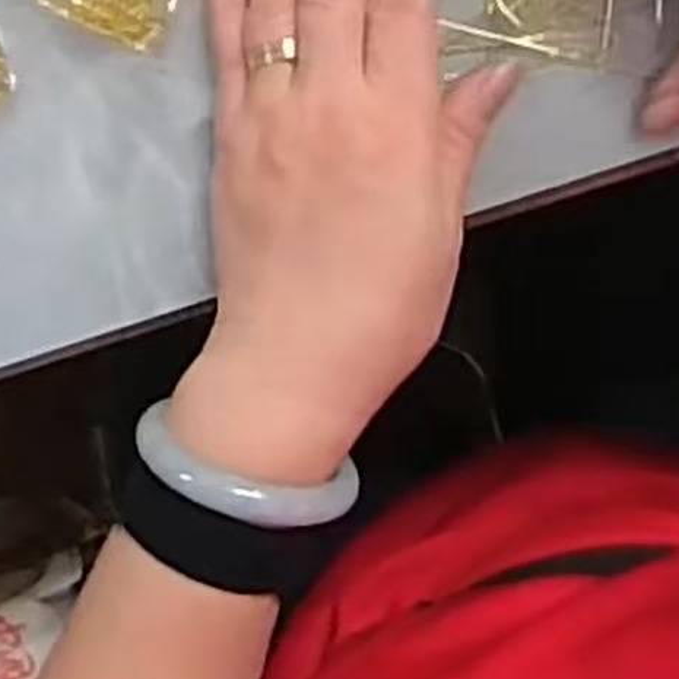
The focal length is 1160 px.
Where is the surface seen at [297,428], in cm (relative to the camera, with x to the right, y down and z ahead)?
(-1.2, 2.5, 32.6)

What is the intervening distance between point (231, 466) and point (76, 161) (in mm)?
119

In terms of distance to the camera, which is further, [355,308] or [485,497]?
[485,497]

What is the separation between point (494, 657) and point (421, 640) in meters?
0.031

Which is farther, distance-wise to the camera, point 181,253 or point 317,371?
point 181,253

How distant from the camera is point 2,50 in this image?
368mm

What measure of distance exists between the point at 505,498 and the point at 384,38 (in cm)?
22.3

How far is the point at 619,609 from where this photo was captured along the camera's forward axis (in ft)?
1.117

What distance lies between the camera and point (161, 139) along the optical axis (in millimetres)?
371

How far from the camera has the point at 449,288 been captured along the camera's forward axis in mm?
341

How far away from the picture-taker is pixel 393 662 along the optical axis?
34.7cm

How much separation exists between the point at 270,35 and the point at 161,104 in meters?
0.048

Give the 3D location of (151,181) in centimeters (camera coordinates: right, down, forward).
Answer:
(-6.1, -5.1, 37.2)

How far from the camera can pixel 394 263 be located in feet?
1.074

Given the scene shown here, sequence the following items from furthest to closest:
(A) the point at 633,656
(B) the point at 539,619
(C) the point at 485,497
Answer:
(C) the point at 485,497
(B) the point at 539,619
(A) the point at 633,656

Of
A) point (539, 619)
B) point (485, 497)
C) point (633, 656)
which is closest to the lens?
point (633, 656)

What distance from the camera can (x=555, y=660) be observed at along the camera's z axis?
1.056 ft

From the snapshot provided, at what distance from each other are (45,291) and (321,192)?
0.108 meters

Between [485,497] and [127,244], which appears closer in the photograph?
[127,244]

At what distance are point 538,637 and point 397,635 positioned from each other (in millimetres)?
50

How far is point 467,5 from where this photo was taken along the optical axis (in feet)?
1.200

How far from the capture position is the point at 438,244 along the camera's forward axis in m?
0.334

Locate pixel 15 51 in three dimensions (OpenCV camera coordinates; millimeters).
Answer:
(-104, -92, 368)
